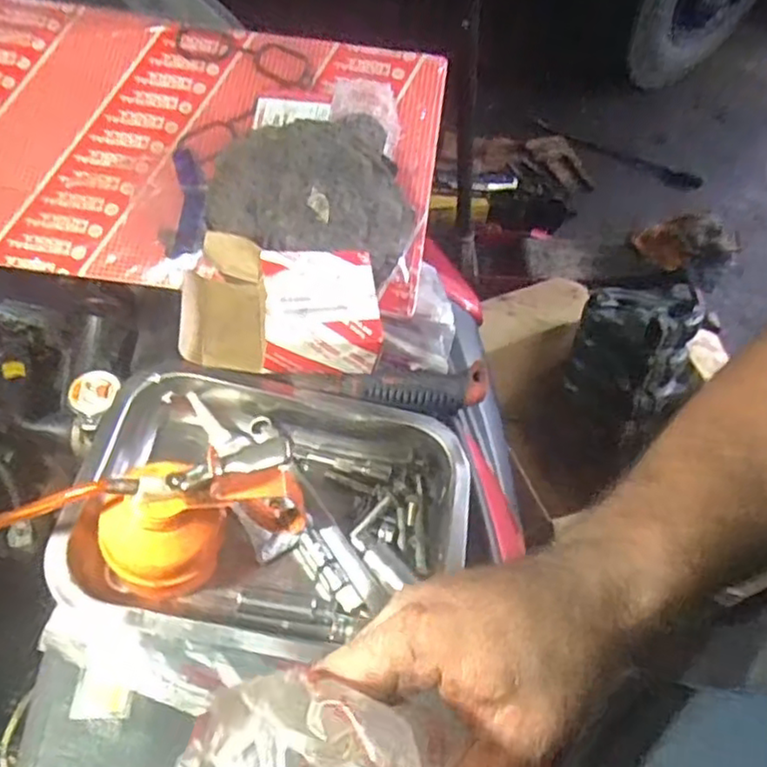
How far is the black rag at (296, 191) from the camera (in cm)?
59.8
